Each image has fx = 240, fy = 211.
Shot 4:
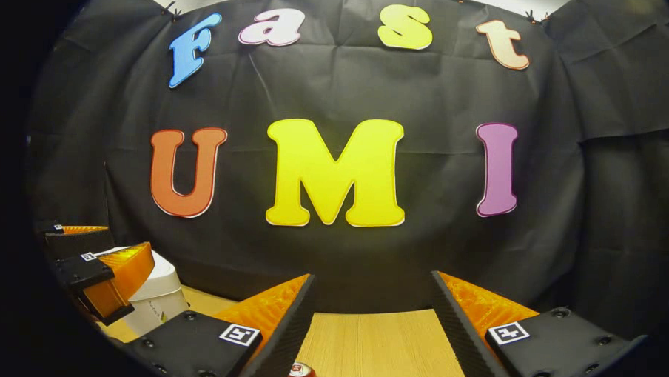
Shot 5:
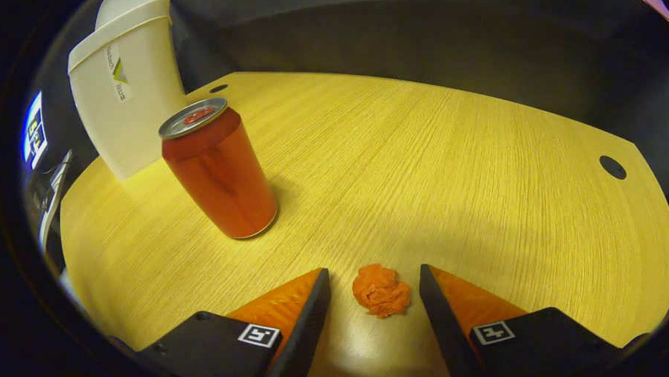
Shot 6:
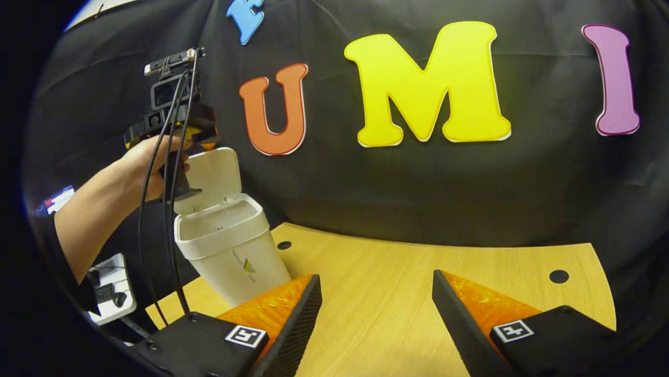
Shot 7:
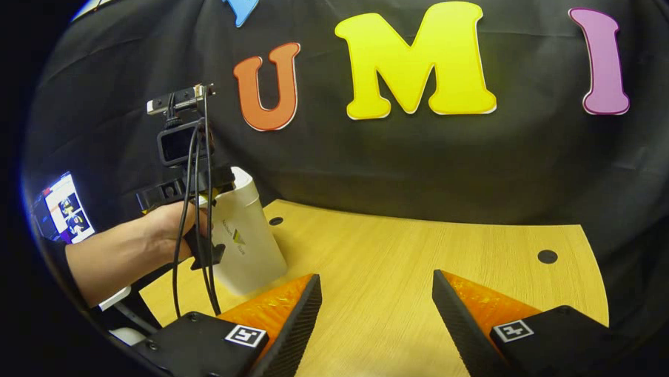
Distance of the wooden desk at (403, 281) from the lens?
Approximately 475 millimeters
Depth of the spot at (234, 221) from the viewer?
Approximately 435 millimeters
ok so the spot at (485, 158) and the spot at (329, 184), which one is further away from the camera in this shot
The spot at (329, 184)
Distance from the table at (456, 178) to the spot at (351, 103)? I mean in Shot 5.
Approximately 214 millimeters
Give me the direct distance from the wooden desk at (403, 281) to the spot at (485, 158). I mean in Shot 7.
Approximately 366 millimeters
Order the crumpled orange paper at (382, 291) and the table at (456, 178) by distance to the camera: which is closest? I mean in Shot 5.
The crumpled orange paper
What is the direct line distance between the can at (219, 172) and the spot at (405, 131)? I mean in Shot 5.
Approximately 219 millimeters
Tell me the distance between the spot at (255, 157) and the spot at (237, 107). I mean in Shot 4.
Approximately 179 millimeters
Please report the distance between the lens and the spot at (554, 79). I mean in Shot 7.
Approximately 274 millimeters
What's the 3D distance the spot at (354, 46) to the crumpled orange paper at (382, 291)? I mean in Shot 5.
Approximately 447 millimeters
